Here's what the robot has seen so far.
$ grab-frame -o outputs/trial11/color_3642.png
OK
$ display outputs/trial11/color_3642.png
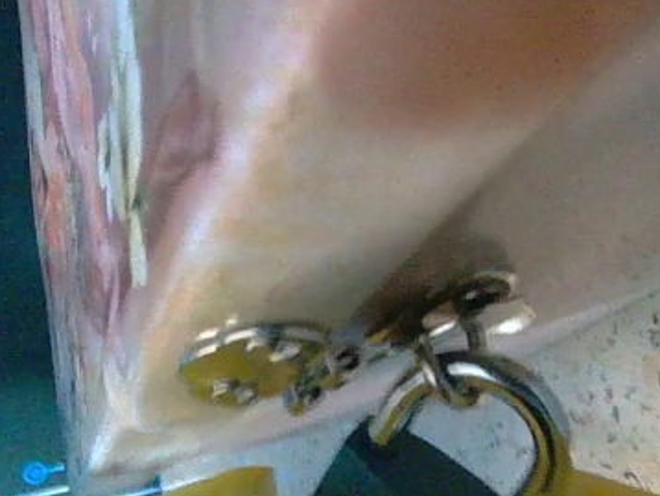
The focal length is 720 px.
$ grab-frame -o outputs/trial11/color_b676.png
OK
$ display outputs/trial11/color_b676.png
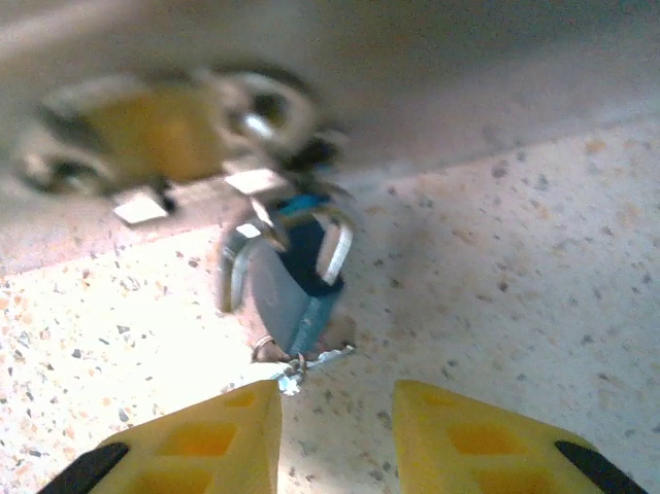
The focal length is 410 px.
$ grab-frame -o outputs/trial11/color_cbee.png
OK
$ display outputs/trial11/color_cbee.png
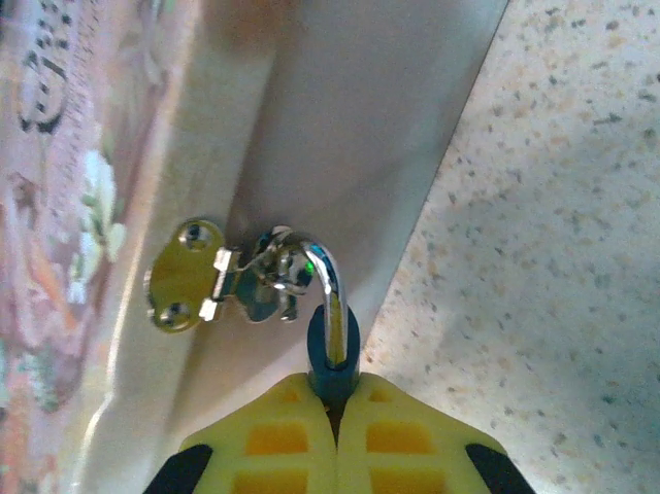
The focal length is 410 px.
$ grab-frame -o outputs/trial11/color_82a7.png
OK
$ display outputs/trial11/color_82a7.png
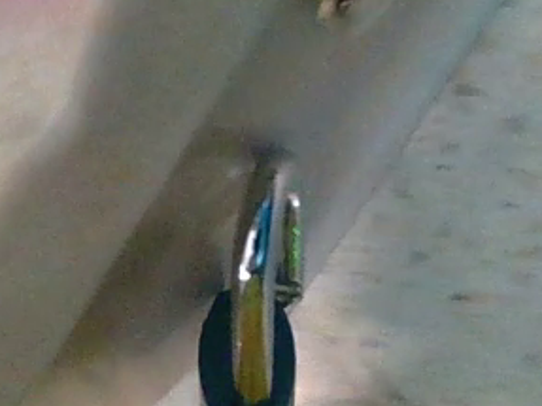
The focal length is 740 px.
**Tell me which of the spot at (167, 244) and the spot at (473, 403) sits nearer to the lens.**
spot at (167, 244)

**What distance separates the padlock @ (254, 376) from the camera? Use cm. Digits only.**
7.7

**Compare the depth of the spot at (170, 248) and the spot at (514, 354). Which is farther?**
spot at (514, 354)

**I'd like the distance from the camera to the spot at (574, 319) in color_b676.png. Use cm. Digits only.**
9.4

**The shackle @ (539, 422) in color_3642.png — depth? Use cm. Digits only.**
7.9

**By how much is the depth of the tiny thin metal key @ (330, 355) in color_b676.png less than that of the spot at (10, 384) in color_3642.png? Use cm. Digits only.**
51.5

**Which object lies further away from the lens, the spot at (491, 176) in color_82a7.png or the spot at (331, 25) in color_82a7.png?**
spot at (491, 176) in color_82a7.png

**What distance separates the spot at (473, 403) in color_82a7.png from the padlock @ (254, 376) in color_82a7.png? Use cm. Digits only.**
5.5

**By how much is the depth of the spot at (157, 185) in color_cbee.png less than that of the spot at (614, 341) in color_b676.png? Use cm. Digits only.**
3.0

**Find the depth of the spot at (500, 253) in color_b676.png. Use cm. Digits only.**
9.6

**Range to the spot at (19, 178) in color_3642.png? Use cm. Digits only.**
63.3

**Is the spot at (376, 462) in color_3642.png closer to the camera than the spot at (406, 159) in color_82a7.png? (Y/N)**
Y

